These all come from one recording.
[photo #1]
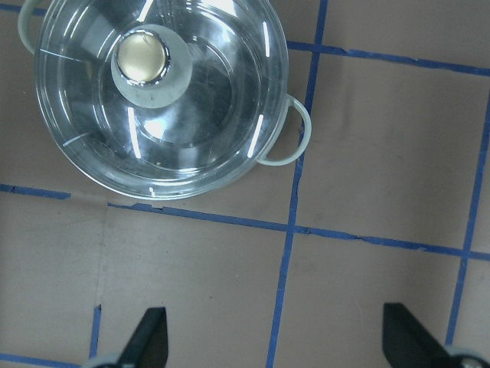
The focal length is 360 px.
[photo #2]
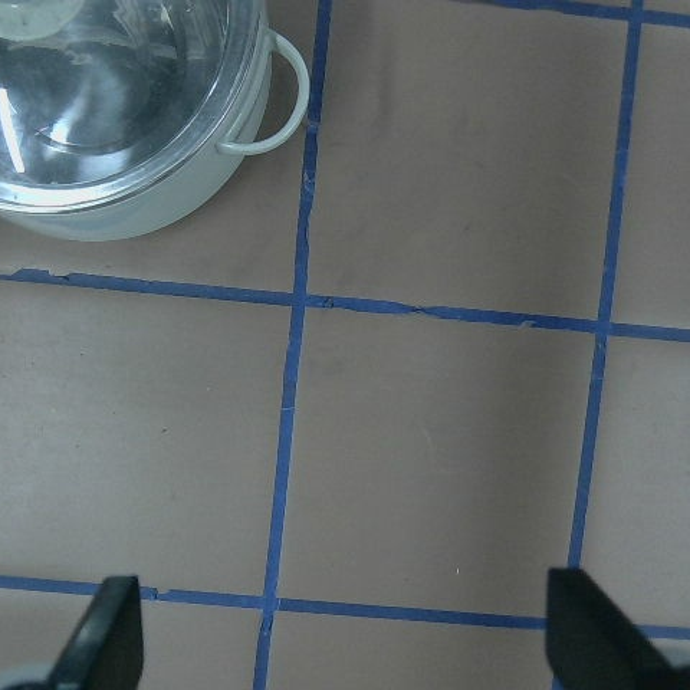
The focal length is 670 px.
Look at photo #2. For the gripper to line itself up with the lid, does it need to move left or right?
left
